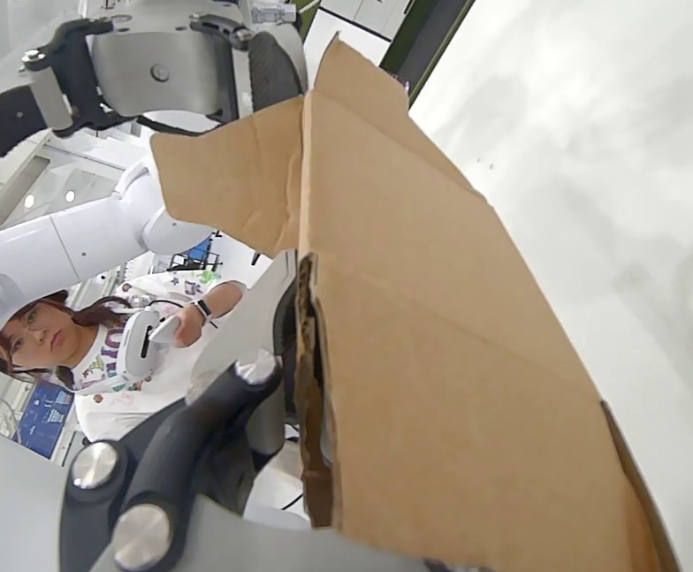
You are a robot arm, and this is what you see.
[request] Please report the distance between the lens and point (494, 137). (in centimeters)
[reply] That's 36.9 centimetres.
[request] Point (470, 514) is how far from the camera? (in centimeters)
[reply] 6.9 centimetres, roughly.
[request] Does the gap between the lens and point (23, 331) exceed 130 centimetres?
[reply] nope
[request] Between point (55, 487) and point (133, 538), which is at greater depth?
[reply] Point (55, 487) is the farther one.
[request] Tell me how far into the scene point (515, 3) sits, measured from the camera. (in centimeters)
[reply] It's roughly 36.9 centimetres from the lens.
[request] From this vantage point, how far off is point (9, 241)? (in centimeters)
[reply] It's 43.8 centimetres away.
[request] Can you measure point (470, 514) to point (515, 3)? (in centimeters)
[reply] Estimated: 44.7 centimetres.
